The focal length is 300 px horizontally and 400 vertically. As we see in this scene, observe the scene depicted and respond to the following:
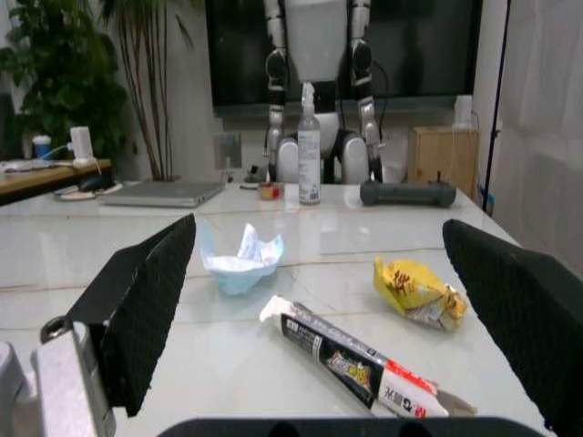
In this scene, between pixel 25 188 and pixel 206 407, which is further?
pixel 25 188

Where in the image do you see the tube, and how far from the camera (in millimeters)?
(357,361), 254 millimeters

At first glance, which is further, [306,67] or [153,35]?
[153,35]

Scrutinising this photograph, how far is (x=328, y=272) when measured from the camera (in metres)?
0.450

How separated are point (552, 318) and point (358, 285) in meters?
0.347

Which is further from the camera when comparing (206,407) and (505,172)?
(505,172)

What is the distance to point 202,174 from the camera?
9.045 ft

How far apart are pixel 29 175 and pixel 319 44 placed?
151.5cm

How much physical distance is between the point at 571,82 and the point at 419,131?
2.873ft

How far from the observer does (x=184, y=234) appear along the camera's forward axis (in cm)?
11.2

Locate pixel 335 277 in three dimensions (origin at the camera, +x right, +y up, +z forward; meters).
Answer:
(0.071, -0.063, 0.438)

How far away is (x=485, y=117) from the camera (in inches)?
77.30

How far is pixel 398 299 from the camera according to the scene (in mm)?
345

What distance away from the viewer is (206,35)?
8.280 ft

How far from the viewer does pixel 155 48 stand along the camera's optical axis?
8.379 ft

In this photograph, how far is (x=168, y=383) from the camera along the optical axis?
0.283 m

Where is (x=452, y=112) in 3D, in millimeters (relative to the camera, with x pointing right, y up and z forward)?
(1213, 600, 2162)

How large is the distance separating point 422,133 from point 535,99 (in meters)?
0.635
